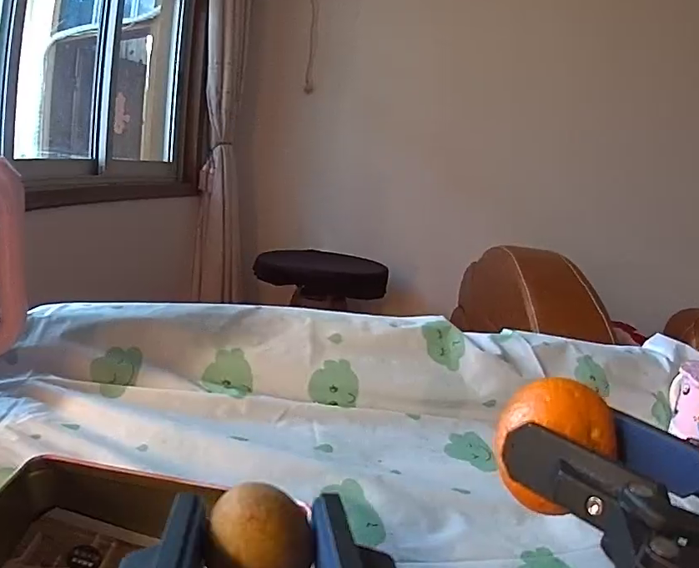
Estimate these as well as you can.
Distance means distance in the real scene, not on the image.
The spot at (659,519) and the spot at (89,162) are 1.930 metres apart.
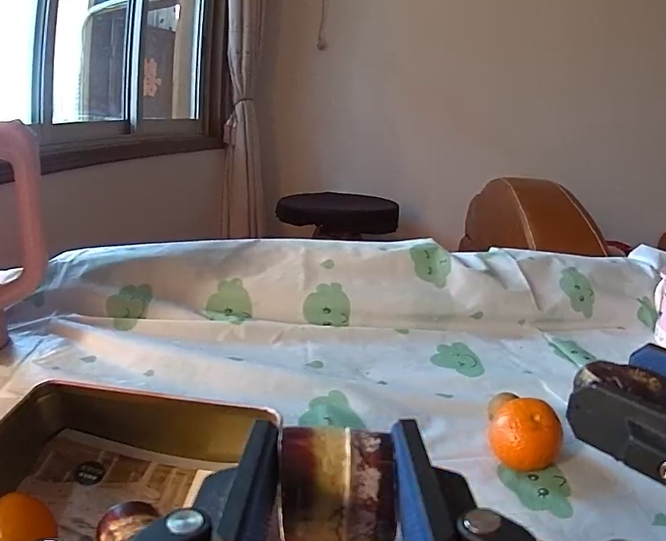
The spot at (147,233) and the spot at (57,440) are 1.697 metres apart.
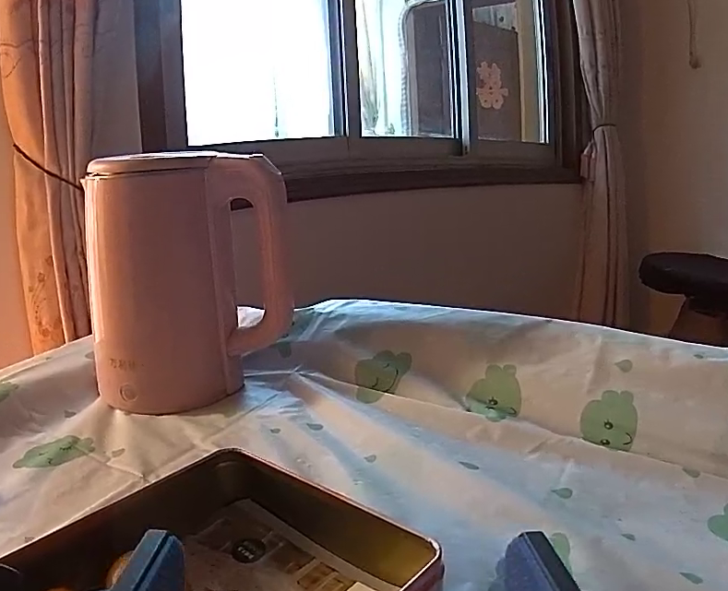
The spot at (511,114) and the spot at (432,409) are 1.986 metres apart.
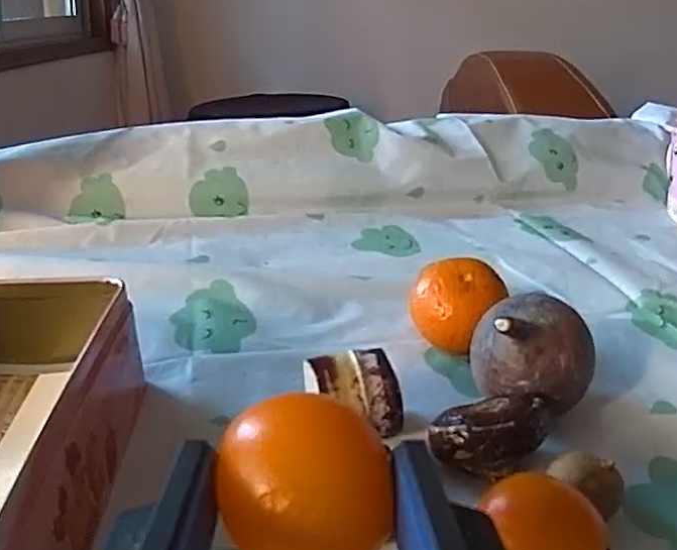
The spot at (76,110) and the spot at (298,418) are 2.206 metres apart.
